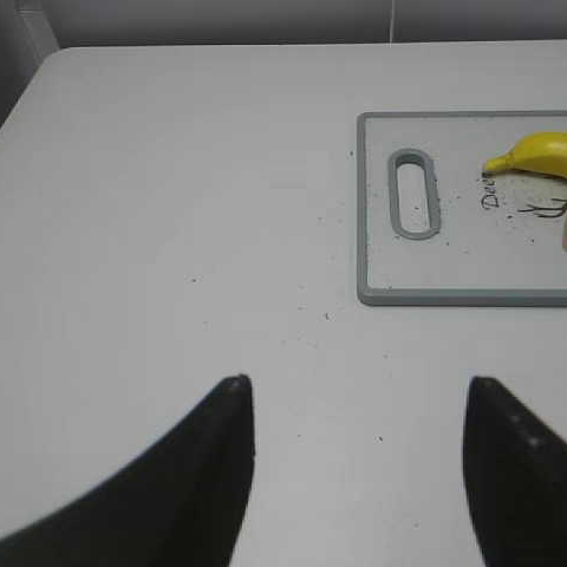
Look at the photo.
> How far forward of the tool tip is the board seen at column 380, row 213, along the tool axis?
35.7cm
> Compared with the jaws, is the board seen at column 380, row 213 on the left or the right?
right
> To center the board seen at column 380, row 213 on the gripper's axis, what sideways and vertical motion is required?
right 2.3cm, down 5.2cm
